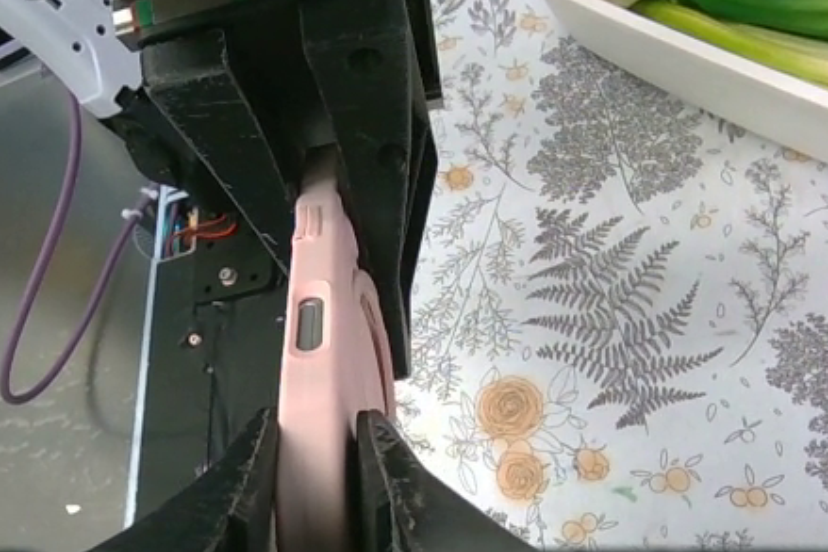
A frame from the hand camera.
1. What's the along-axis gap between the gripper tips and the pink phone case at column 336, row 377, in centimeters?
0.6
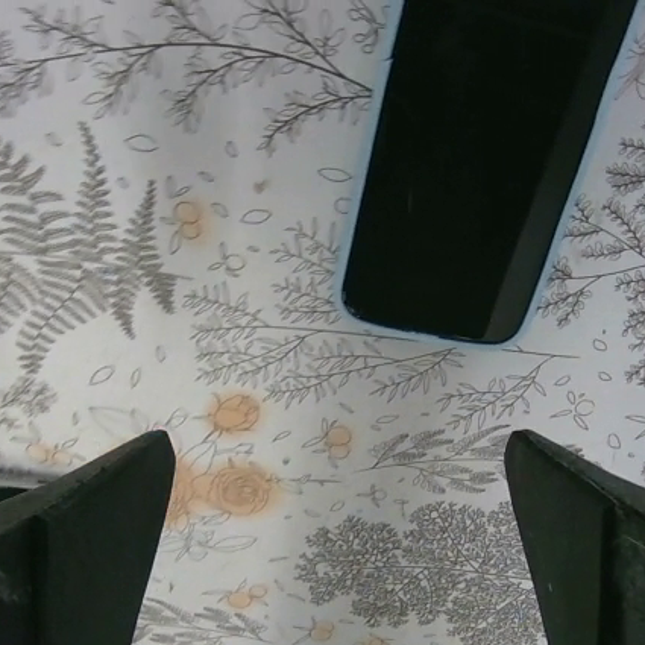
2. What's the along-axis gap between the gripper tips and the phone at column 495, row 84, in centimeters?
11.2
